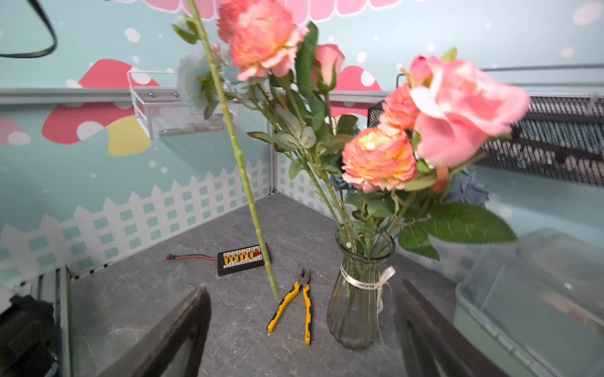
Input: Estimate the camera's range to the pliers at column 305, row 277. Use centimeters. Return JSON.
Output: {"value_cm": 55.9}
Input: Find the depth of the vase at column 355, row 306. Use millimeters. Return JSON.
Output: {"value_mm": 375}
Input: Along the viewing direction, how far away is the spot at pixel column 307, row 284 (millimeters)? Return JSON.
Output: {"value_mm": 522}
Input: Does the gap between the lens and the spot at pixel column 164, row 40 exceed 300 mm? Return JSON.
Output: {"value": true}
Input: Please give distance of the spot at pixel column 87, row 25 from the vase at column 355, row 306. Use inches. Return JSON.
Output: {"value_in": 33.0}
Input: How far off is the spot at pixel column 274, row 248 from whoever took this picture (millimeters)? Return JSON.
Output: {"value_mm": 662}
